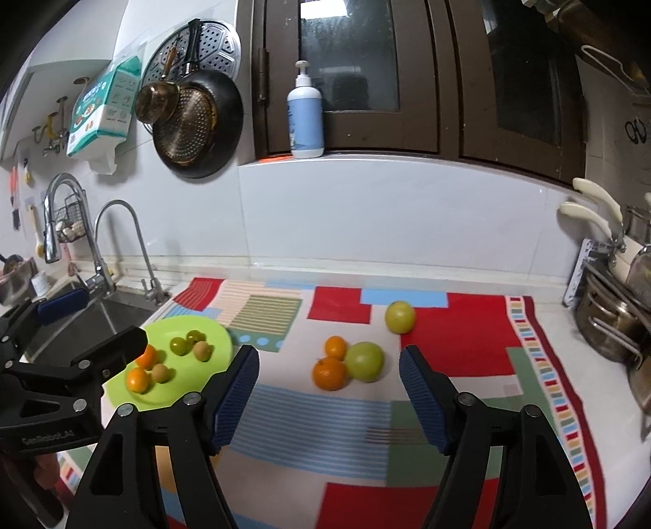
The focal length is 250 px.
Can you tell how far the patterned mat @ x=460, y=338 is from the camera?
About 34.3 cm.
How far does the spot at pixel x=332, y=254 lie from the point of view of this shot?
Estimated at 46.8 cm.
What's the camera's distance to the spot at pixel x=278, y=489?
The camera is 17.2 cm from the spot at pixel x=278, y=489.
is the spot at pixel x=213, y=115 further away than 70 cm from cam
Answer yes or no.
no
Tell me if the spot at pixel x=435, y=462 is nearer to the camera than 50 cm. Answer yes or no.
yes
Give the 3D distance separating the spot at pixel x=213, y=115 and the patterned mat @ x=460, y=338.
About 54.4 cm, straight-line.
